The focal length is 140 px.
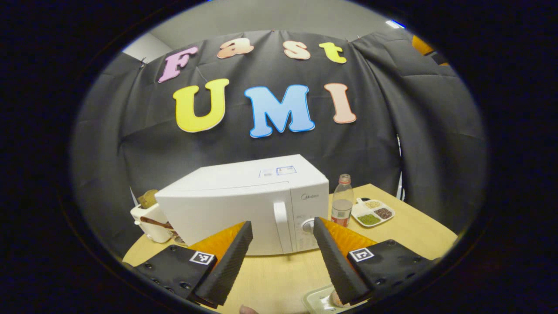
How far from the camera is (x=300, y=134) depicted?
77.4cm

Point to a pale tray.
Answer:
[320,301]

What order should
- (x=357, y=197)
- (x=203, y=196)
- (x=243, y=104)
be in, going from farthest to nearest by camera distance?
1. (x=243, y=104)
2. (x=357, y=197)
3. (x=203, y=196)

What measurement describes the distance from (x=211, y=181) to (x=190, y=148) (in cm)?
48.0

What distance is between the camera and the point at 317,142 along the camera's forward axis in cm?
78.5

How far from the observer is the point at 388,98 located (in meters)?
0.650

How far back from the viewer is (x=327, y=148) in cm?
78.8

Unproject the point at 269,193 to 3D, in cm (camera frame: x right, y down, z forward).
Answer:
(-1.8, 6.8, 24.7)

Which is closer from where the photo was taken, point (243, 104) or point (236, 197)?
point (236, 197)

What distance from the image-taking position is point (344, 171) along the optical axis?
80.6 centimetres

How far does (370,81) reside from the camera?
0.700m

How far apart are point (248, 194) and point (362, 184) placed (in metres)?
0.858

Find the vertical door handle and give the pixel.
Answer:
[281, 226]

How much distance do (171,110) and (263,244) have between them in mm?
852

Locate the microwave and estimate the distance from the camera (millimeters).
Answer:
(243, 205), 252 millimeters

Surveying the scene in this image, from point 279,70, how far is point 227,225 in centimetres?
88.4

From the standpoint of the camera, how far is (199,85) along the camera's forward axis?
597mm

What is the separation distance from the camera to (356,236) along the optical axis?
8.9 centimetres

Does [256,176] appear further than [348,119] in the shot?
No

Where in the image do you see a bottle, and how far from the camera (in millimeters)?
(342,200), 327 millimeters

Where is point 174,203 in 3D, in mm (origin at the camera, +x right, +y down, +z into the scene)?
(-248, 114, 246)
